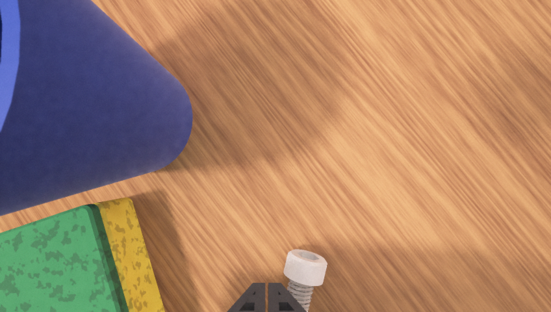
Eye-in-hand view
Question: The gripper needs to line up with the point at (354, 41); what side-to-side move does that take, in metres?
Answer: right 0.036 metres

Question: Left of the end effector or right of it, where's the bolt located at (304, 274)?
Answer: right

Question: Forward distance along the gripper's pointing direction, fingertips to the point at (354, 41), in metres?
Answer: approx. 0.043 metres

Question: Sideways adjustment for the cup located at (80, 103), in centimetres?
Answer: left 3.6 centimetres

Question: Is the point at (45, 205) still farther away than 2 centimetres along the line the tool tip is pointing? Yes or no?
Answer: yes

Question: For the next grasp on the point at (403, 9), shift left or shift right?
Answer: right

